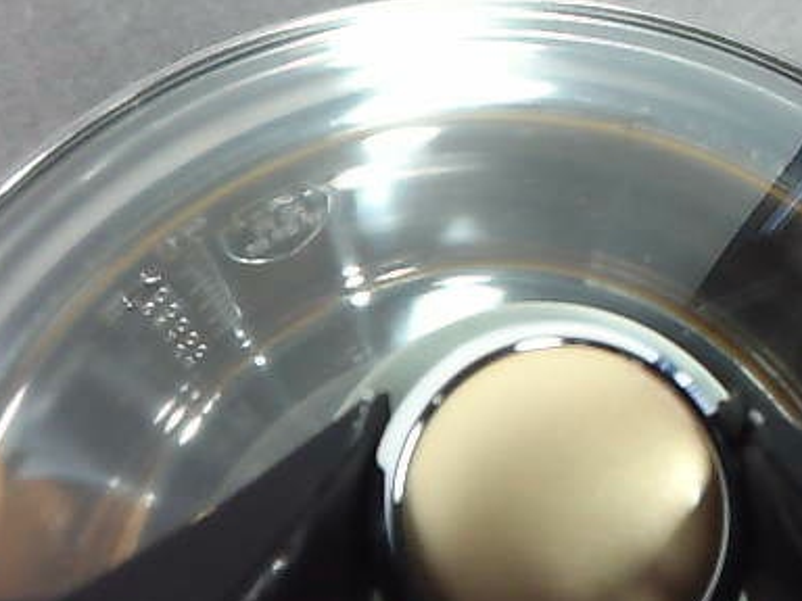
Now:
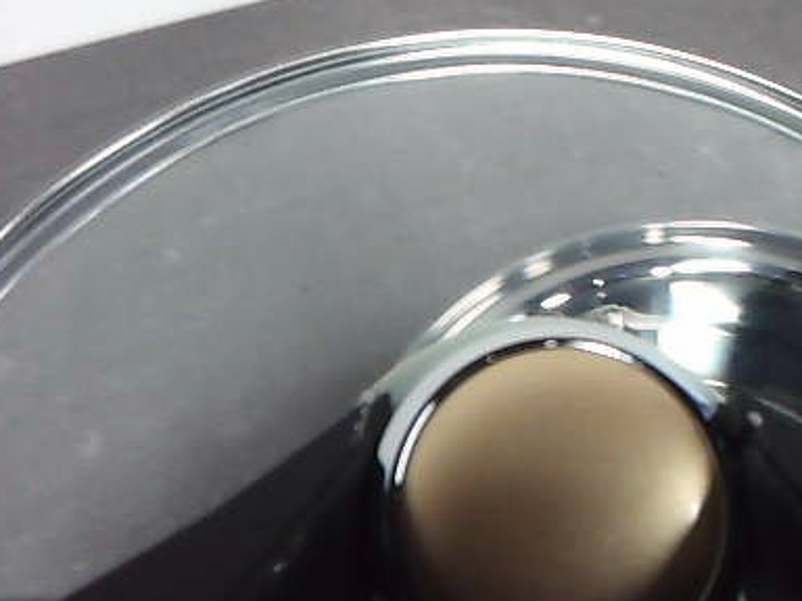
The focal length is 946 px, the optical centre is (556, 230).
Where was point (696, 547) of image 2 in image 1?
moved
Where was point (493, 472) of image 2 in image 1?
moved
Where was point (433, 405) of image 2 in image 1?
moved
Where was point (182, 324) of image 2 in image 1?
out of view
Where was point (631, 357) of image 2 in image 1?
moved
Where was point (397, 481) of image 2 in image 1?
moved
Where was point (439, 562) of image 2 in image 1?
moved
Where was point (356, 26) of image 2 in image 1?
out of view
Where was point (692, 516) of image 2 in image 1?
moved
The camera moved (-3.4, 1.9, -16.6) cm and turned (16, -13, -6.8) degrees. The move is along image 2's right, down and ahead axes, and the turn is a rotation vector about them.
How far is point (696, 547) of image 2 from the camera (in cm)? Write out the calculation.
Match in image 1: it moved, so can't triangulate
Depth ≈ 10.5 cm
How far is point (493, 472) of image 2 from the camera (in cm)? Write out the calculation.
Match in image 1: it moved, so can't triangulate
Depth ≈ 10.6 cm
